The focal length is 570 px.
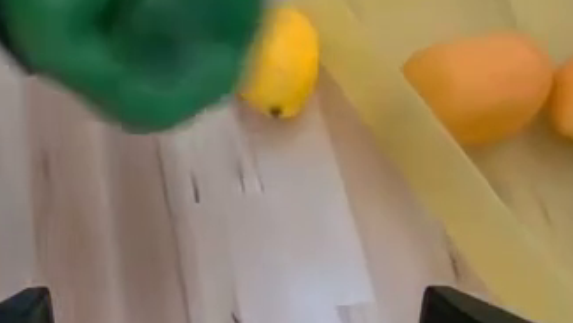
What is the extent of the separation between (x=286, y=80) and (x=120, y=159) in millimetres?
104

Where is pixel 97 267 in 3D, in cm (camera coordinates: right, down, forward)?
(-10.2, 5.7, 29.5)

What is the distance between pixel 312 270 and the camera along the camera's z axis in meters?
0.306

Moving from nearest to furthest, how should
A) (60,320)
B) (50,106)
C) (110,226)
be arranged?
1. (60,320)
2. (110,226)
3. (50,106)

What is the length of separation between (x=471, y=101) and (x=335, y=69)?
0.266 ft

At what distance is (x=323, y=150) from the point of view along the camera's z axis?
33.8 centimetres

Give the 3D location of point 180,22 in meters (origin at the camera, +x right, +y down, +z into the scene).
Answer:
(-0.032, -0.042, 0.176)

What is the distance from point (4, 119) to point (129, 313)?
0.480 ft

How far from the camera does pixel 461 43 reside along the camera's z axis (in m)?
0.313

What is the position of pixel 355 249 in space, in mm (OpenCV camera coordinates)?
(36, 47, 313)

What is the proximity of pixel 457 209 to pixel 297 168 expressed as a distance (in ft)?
0.284

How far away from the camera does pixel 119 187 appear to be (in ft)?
1.040

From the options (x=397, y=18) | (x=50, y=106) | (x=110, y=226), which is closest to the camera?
(x=110, y=226)

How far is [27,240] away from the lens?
29.8 centimetres

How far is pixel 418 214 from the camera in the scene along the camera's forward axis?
0.326 m

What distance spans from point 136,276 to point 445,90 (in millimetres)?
183

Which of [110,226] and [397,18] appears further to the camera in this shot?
[397,18]

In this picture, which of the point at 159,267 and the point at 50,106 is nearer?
the point at 159,267

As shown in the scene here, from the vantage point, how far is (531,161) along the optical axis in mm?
344

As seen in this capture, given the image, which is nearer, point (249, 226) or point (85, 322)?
point (85, 322)

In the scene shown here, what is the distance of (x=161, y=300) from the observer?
290mm

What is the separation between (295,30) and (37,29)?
0.632 feet

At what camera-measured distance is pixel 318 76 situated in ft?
1.178
